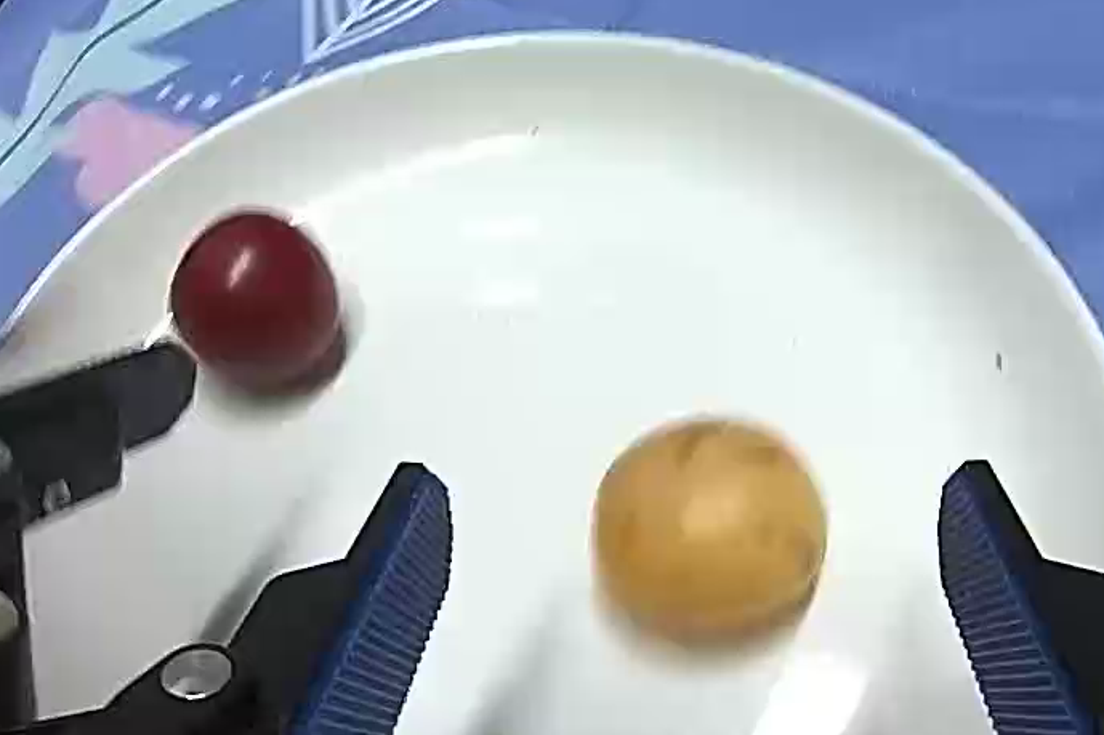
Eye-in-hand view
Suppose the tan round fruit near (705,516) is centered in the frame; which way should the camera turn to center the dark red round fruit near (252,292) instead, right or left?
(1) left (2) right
(1) left
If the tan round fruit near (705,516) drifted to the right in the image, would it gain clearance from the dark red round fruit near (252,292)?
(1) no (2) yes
(2) yes
